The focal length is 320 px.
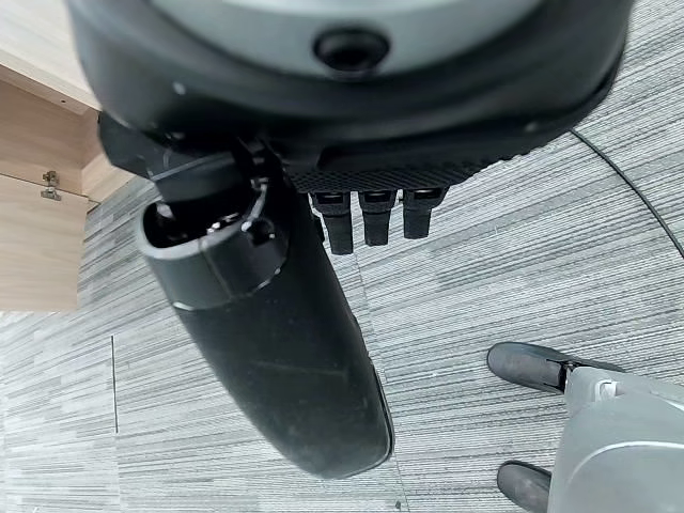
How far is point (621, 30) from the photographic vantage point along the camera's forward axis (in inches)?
1.85

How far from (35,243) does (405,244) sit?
4.052ft

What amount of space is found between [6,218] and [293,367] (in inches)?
56.00

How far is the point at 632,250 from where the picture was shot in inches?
19.10

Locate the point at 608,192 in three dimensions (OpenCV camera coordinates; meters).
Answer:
(0.420, -0.116, 0.504)

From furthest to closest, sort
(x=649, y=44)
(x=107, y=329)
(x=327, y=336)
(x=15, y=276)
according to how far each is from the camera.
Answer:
(x=107, y=329)
(x=15, y=276)
(x=649, y=44)
(x=327, y=336)

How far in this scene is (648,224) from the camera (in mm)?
478

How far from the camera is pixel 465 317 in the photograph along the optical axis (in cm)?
58.3

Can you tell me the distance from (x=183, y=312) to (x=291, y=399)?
3.2 cm

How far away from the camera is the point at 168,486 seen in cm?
100.3

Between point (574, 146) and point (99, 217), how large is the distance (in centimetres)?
160.1

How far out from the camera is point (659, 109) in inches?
18.94

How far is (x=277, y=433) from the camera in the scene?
8.3 centimetres

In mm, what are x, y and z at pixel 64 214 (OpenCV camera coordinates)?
(-986, -188, 1146)

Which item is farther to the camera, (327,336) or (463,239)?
(463,239)

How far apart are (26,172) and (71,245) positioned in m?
0.266

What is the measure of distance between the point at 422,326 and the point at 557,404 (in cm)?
23.9

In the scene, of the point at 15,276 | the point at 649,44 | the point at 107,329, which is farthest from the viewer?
the point at 107,329

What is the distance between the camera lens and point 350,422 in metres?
0.086

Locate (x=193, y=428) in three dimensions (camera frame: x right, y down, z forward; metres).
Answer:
(-0.430, 0.471, 0.942)

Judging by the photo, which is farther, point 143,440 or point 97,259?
point 97,259

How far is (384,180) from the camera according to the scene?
7.0 centimetres

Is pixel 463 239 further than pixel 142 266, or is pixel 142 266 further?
pixel 142 266
